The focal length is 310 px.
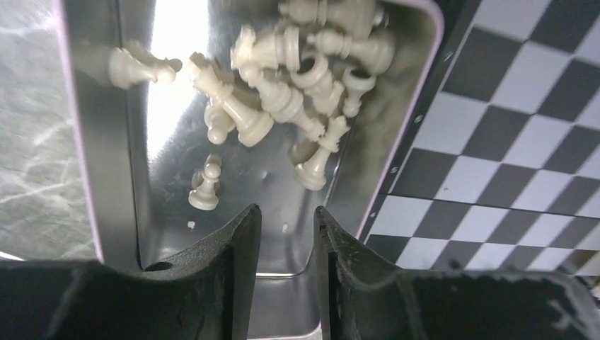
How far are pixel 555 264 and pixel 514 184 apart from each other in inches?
4.89

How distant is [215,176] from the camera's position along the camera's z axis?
165 millimetres

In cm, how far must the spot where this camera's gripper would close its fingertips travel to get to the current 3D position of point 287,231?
5.7

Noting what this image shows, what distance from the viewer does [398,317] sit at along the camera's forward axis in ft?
0.111

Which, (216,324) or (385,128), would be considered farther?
(385,128)

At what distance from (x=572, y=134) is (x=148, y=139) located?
0.793ft

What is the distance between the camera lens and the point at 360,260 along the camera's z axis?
80 millimetres

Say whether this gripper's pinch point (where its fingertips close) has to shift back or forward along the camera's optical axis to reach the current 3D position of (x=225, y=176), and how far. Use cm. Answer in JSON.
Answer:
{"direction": "forward", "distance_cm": 2.3}

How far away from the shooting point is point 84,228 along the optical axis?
179mm

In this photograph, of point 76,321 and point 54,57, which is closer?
point 76,321

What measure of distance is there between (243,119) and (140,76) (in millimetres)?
45

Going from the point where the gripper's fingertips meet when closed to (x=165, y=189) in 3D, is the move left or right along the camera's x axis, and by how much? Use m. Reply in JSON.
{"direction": "left", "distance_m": 0.069}

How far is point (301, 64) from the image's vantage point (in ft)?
0.437

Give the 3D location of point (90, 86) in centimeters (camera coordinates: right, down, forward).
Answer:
(-7.3, -3.0, 10.6)

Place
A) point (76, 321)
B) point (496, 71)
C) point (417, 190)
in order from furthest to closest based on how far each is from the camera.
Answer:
point (417, 190) → point (496, 71) → point (76, 321)

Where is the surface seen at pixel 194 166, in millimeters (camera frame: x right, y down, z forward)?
(-57, -3, 166)

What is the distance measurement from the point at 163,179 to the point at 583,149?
25.4 cm

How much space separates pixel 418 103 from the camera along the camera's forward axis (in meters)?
0.153

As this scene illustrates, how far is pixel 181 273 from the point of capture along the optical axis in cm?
6.5

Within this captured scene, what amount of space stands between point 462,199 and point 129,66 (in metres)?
0.198

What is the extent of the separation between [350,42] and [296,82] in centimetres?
2.9

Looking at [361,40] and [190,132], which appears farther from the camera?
[190,132]

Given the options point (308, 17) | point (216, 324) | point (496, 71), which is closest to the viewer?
point (216, 324)

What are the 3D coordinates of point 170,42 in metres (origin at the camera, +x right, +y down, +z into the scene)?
(-0.056, -0.056, 0.131)

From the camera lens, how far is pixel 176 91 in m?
0.144

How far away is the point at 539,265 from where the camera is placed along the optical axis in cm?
25.4

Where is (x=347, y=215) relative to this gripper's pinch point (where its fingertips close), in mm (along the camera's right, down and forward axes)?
(33, 7, 22)
